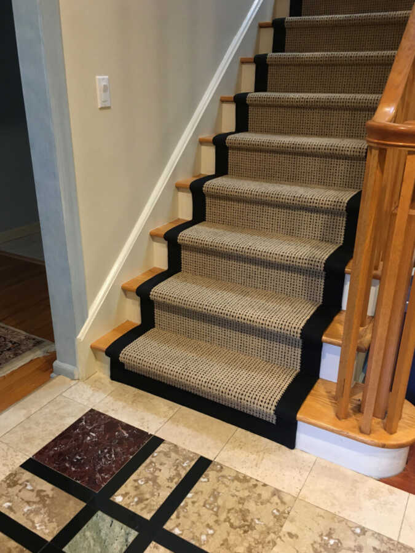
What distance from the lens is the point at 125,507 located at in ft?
4.78

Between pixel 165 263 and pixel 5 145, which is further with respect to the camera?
pixel 5 145

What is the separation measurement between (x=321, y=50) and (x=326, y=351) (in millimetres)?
1872

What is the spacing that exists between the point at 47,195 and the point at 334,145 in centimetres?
127

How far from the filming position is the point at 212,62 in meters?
2.50

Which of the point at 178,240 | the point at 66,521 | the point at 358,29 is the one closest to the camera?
the point at 66,521

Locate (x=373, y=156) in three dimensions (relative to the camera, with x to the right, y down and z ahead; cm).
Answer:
(46, -33, 129)

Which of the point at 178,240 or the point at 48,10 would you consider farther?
the point at 178,240

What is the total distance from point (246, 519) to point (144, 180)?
4.83 feet

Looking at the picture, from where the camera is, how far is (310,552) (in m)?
1.32

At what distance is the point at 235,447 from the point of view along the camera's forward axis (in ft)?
5.54

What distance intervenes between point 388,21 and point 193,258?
164 centimetres

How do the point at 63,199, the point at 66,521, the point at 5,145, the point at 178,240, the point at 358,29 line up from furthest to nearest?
the point at 5,145 > the point at 358,29 > the point at 178,240 > the point at 63,199 > the point at 66,521

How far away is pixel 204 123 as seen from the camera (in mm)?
2502

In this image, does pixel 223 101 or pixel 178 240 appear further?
pixel 223 101

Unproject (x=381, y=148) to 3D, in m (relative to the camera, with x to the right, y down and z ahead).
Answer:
(0.47, -0.35, 1.27)

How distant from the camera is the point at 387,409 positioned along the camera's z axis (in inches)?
63.0

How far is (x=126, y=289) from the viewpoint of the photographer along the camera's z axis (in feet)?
7.09

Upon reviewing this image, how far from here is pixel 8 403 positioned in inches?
75.2

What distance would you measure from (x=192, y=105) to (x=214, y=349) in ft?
4.17

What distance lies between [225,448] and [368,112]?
1665 millimetres

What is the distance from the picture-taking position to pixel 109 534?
1.37 meters

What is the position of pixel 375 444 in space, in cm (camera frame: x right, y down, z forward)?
(54, 54, 151)
